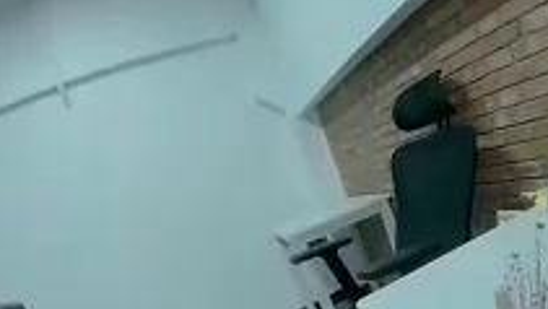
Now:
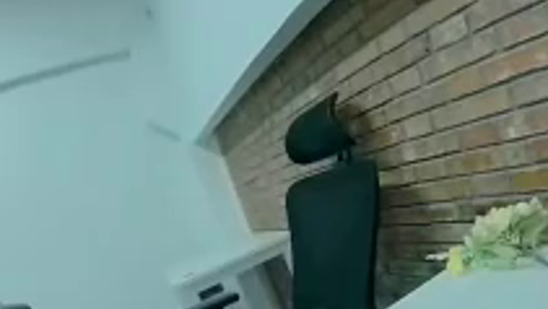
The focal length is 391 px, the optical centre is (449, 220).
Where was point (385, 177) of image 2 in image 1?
[481, 141]
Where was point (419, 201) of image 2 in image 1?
[509, 160]
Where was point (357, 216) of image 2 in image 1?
[455, 174]
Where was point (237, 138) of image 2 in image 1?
[339, 112]
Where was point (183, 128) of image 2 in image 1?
[288, 104]
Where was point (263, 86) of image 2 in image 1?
[367, 66]
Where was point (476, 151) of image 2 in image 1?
out of view
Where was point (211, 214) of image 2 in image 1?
[310, 179]
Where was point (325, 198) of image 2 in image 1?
[426, 160]
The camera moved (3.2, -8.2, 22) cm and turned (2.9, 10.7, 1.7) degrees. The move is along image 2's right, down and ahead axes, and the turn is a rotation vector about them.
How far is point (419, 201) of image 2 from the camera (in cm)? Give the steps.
In image 1: (509, 160)
Lens distortion: small
Corrected for the turn = (509, 160) rotated by (-2.9, -10.7, -1.7) degrees = (434, 180)
Parallax in y = 180 - 201 = -21 px
Pixels from centre = 180 - 220 = -40 px
Depth = (focal length · move down - pixels from centre · move ahead) / parallax = (391 · (-8.2) - (-40) · 22) / (-21) = (-3206.2 - (-880)) / (-21) = -2326.2 / (-21) = 110.8 cm
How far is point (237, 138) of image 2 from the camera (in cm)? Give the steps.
In image 1: (339, 112)
Lens distortion: too large to triangulate
Depth by eye ≈ 199.3 cm
